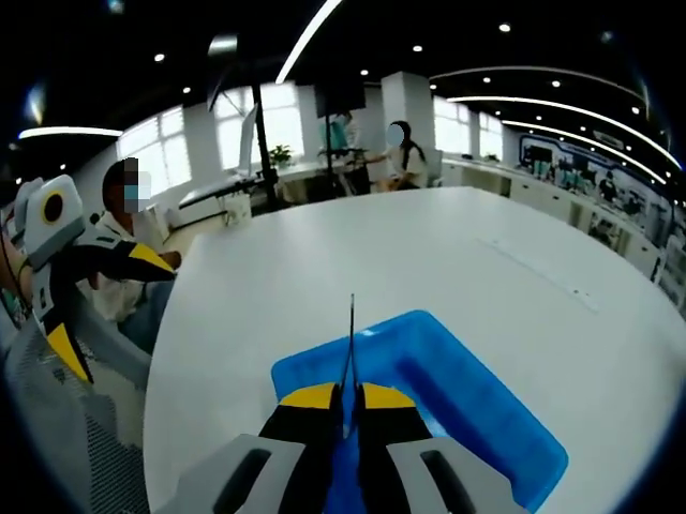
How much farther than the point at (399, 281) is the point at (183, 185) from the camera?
~110 inches
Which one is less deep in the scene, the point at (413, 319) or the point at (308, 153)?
the point at (413, 319)
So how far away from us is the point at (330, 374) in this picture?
~6 inches
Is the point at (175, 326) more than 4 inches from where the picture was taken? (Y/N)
Y
